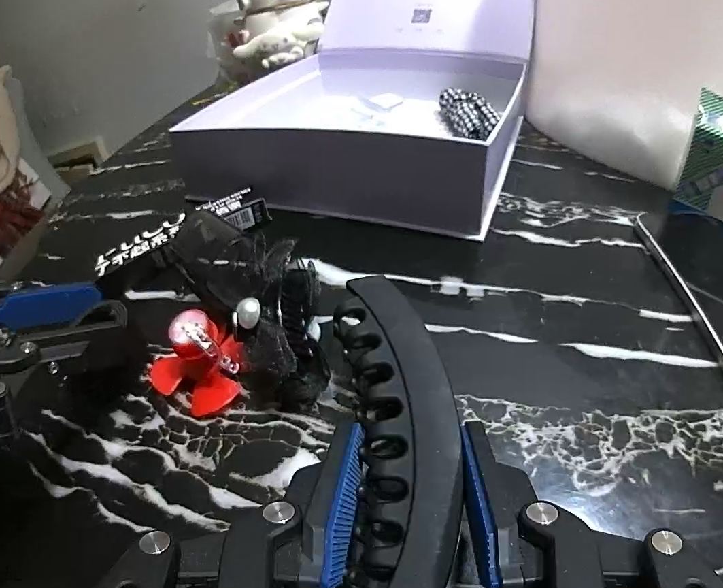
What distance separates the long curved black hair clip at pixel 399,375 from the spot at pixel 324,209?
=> about 6.2 inches
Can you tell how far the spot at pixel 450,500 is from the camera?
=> about 3.7 inches
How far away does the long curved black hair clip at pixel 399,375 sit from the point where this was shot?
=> about 4.8 inches
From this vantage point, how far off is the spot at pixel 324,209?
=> about 10.1 inches
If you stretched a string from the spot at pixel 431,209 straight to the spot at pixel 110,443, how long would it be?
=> about 7.9 inches
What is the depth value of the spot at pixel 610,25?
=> about 9.1 inches
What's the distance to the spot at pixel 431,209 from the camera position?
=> about 8.8 inches
